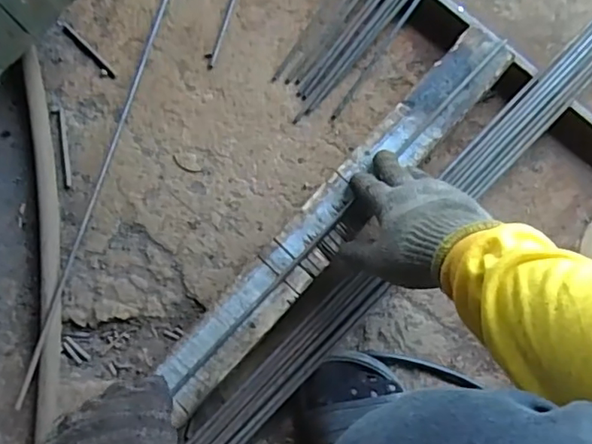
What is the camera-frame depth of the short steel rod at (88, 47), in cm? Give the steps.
Edge pixels: (61, 23), (116, 77)
Real size parallel to the image plane ~ 8.8 cm
Size in the image = sqrt((116 - 61)**2 + (77 - 23)**2) = 77 px
Focal length ~ 570 px
Depth = focal length * real size / size in the image = 570 * 8.8 / 77 = 65.1 cm
